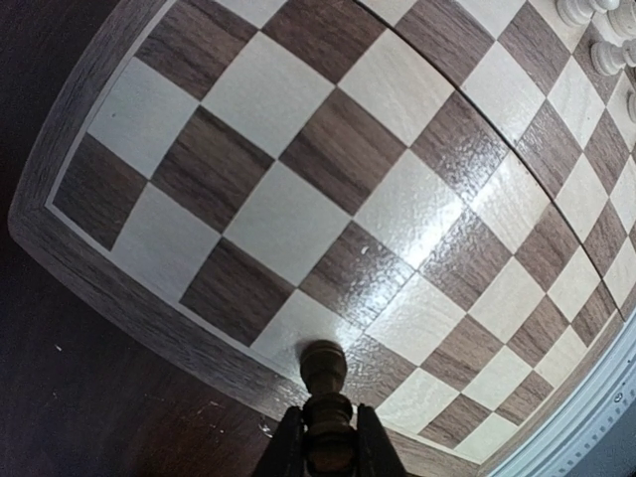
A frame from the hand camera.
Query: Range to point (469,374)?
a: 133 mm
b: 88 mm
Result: a
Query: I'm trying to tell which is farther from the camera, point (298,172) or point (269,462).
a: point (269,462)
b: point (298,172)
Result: b
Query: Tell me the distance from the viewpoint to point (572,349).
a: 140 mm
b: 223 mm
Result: a
